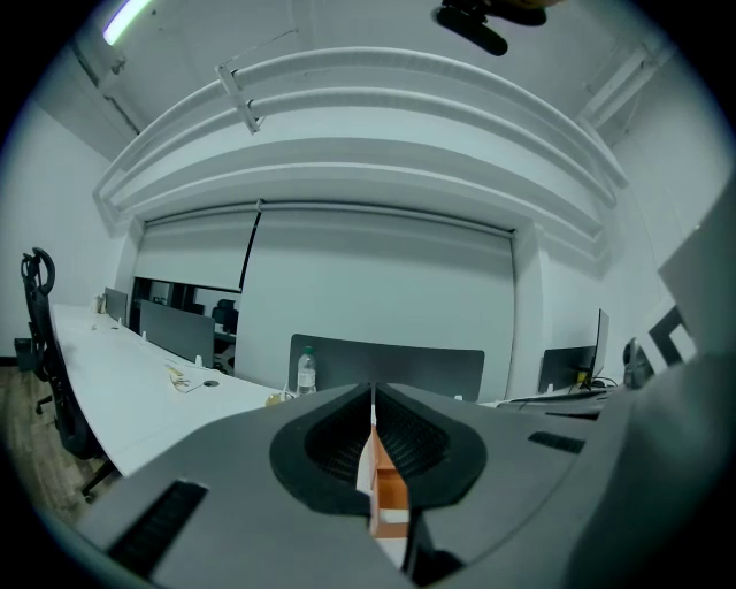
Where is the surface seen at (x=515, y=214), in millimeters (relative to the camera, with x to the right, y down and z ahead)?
(869, -500, 817)

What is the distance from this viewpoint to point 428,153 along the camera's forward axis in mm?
760

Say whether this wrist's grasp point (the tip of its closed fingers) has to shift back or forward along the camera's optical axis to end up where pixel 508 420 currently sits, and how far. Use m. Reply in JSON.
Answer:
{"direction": "back", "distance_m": 0.062}

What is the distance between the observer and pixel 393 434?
8.5 centimetres

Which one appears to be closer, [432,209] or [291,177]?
[291,177]

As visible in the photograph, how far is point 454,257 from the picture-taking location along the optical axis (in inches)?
37.98

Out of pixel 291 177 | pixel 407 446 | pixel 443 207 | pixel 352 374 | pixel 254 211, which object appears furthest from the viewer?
pixel 254 211

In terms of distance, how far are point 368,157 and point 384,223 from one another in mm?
397

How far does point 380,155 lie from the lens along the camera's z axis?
2.671 ft

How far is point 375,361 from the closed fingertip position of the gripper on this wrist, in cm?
55.6

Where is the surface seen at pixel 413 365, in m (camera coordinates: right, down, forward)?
(0.159, 0.262, 0.634)

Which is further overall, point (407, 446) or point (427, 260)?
point (427, 260)

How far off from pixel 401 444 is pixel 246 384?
0.808 m

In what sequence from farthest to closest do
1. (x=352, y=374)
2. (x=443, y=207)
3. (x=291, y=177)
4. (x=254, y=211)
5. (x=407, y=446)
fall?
1. (x=254, y=211)
2. (x=443, y=207)
3. (x=291, y=177)
4. (x=352, y=374)
5. (x=407, y=446)

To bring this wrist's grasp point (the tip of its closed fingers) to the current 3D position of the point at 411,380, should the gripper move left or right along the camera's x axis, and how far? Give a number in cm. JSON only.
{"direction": "right", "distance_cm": 14.4}

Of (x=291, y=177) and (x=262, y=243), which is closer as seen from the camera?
(x=291, y=177)

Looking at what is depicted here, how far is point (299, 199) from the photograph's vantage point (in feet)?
3.185

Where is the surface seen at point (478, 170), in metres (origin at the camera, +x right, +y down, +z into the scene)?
(0.622, -0.736, 0.787)

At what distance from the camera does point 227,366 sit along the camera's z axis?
200.4cm

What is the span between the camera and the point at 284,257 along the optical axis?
952 mm

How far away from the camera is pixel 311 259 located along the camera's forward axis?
95.1cm

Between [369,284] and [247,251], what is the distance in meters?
0.816

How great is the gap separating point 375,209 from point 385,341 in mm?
754

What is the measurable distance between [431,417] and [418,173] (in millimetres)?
1069

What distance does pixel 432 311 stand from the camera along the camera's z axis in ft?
3.024

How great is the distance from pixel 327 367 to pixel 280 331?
444mm

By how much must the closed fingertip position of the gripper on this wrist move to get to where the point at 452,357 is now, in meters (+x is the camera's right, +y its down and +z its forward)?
(0.314, 0.187, 0.529)
